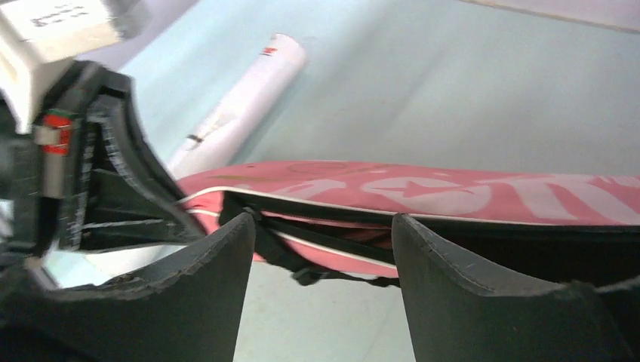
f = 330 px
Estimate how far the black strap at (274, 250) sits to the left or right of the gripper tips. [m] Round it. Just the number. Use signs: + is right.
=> -0.03
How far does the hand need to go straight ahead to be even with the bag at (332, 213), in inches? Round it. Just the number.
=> 1
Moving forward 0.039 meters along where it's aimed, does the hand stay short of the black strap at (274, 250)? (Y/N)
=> N
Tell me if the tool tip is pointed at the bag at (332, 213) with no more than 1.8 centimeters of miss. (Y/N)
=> N
